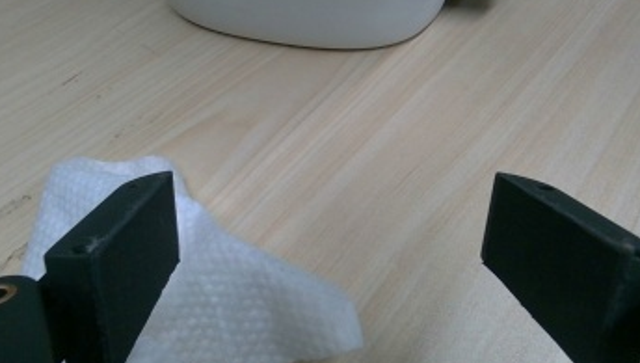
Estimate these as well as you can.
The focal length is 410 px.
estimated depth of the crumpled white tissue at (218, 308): 13.1 centimeters
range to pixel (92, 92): 21.0 centimeters
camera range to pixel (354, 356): 14.0 centimeters
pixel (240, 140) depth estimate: 19.0 centimeters
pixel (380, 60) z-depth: 22.0 centimeters
